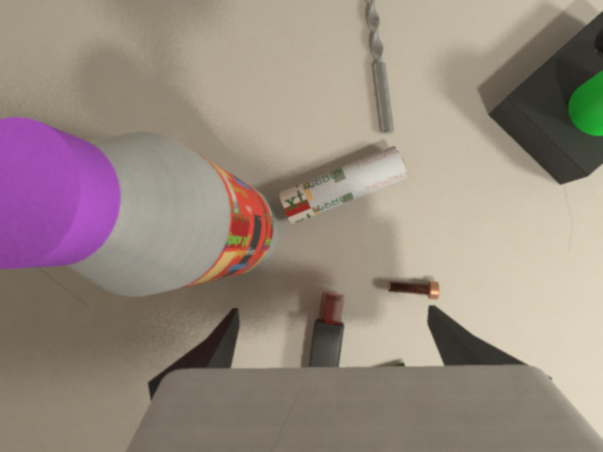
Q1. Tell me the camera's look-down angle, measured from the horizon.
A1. 82 degrees.

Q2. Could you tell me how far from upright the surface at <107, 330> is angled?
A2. 90 degrees.

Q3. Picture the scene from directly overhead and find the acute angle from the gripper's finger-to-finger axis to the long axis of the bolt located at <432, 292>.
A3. 5 degrees.

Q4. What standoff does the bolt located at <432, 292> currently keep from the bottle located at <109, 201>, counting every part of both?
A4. 64 mm.

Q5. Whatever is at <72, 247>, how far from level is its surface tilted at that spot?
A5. 90 degrees.

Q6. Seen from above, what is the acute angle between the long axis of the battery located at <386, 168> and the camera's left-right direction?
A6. 21 degrees.

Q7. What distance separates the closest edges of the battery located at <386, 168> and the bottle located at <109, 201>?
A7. 7 mm.

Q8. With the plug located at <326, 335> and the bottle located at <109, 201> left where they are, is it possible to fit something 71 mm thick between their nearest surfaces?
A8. No.

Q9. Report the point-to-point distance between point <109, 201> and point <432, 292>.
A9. 160 mm.

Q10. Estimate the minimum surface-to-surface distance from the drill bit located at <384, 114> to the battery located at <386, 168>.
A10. 10 mm.

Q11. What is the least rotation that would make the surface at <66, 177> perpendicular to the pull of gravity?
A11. 0 degrees.

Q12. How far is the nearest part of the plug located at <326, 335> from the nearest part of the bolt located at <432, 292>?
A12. 23 mm.

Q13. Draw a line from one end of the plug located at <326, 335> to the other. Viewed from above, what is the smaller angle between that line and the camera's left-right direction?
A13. 82 degrees.

